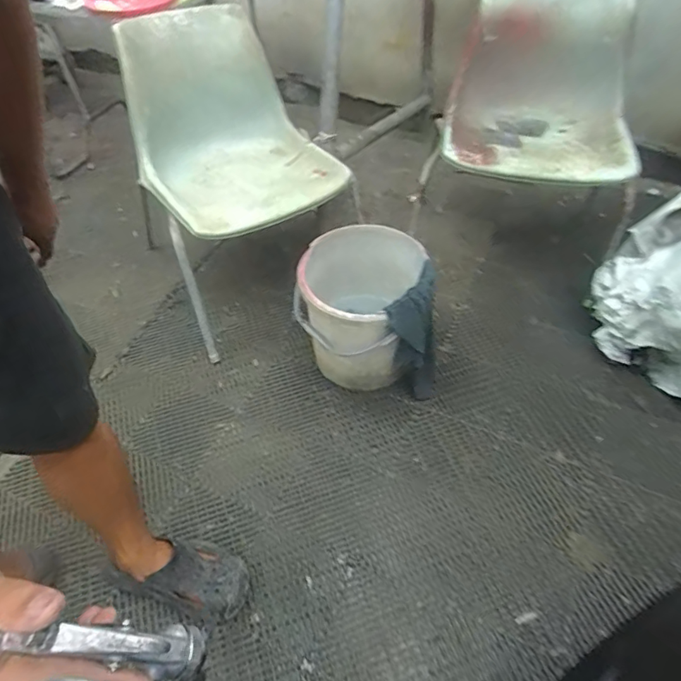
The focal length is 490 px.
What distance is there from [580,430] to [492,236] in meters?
0.684

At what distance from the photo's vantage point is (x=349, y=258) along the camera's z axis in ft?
3.951

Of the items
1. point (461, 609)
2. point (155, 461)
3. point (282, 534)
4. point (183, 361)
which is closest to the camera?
point (461, 609)

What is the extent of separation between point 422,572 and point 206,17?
4.621 feet

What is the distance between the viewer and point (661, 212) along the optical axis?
3.933 ft

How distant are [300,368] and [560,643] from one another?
31.46 inches

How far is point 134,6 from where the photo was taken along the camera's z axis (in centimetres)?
129.4

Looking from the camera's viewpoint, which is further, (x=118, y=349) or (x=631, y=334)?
(x=118, y=349)

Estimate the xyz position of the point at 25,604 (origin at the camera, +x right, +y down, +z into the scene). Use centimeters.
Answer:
(-16.1, 13.5, 24.4)

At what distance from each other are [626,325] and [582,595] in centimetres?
61.7

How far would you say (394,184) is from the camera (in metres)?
1.754

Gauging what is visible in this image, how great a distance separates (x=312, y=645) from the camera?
2.905 ft

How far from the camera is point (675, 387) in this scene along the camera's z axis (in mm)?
1170

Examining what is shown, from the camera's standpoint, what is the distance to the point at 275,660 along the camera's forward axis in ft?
2.858

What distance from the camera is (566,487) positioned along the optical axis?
1068 millimetres

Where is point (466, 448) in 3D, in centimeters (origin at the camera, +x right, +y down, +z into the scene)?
(29.1, 25.0, 113.5)

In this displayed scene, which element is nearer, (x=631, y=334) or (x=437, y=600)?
(x=437, y=600)

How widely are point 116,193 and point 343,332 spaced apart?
55.31 inches

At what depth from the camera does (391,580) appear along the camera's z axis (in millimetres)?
955

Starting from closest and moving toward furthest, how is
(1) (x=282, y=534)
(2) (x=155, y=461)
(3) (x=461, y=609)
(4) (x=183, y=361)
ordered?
(3) (x=461, y=609) → (1) (x=282, y=534) → (2) (x=155, y=461) → (4) (x=183, y=361)

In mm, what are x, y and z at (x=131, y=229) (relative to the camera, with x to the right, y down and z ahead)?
(-707, -373, 1629)

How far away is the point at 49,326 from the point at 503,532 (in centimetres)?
90.6

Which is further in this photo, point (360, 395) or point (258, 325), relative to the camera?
point (258, 325)
